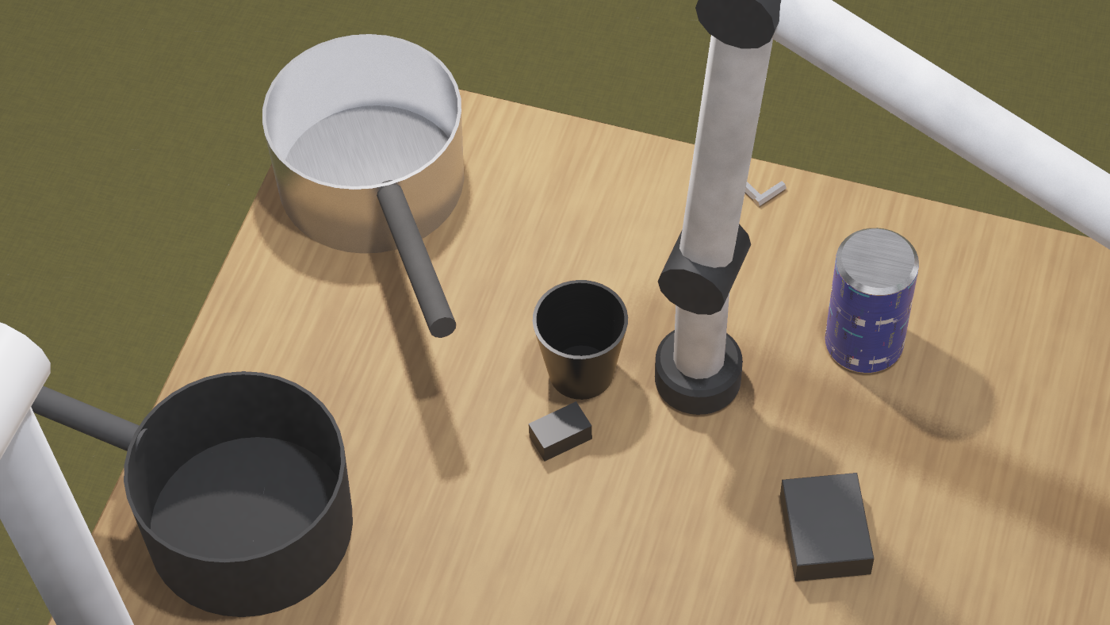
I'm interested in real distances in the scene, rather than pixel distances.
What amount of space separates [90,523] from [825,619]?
1.068 meters

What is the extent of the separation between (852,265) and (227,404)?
1.678 feet

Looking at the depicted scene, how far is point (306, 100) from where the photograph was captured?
6.737ft

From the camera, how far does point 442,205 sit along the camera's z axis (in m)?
2.003

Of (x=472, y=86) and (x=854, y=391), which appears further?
(x=472, y=86)

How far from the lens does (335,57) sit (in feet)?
6.677

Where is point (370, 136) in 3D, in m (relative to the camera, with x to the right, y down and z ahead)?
(-0.165, -0.158, 2.075)

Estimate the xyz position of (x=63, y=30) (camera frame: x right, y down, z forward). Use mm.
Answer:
(-634, -364, 2994)

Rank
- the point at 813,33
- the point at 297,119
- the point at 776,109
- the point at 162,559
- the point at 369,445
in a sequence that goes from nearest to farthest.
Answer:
the point at 813,33 < the point at 162,559 < the point at 369,445 < the point at 297,119 < the point at 776,109

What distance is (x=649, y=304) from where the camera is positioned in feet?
6.467

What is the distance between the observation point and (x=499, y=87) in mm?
2926

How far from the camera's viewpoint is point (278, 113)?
2018 mm

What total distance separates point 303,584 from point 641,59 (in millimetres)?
1300

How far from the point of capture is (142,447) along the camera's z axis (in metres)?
1.812

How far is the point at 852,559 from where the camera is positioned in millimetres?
1799

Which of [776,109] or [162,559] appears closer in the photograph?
[162,559]

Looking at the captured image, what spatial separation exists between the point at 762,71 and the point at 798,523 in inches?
16.36
